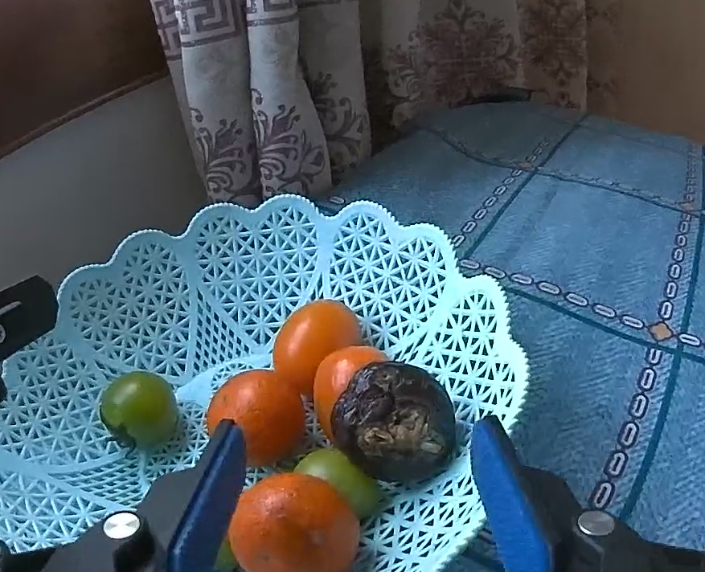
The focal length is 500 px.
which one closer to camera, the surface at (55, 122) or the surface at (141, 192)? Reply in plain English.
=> In the comparison between the surface at (55, 122) and the surface at (141, 192), the closer to the camera is the surface at (55, 122).
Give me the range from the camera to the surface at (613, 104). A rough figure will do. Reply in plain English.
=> The surface at (613, 104) has a depth from the camera of 925 millimeters.
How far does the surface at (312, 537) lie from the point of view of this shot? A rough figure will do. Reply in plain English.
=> Along the camera's viewing axis, the surface at (312, 537) is 124 millimeters out.
